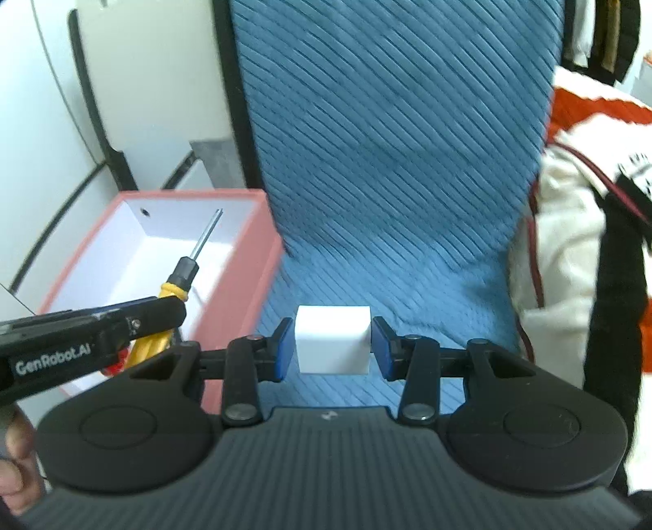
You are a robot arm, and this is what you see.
Say the depth of the white cube seen at column 332, row 345. (Unit: millimetres) Leave out the unit. -> 138
Distance of the point at column 465, row 129 relative to the white cube seen at column 332, row 345, in millimetres? Leave out the unit. -> 297
closest to cam between the point at column 465, row 129 and the point at column 338, row 326? -> point at column 338, row 326
